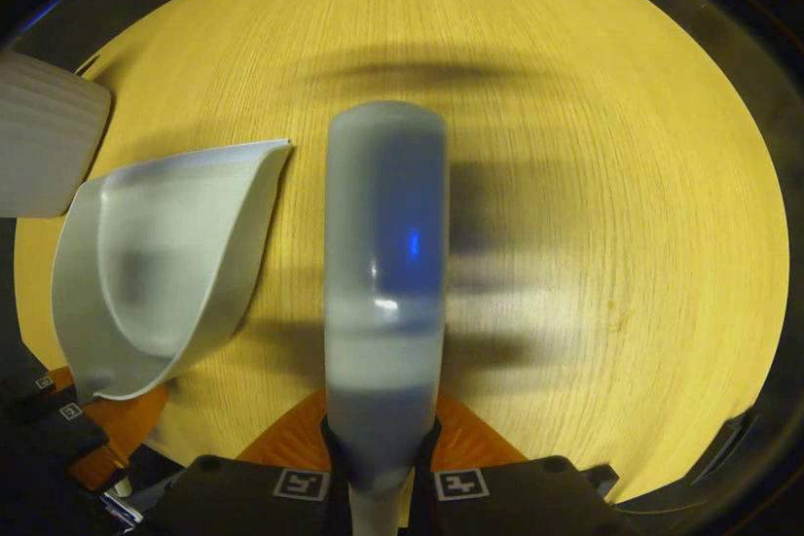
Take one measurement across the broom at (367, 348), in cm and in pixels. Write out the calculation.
Physical size ≈ 3.6 cm
Edges: (325, 348), (442, 348)
Apparent size = 442 − 325 = 117 px
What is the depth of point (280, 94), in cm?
14.1
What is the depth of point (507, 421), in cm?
13.1
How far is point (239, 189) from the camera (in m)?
0.150
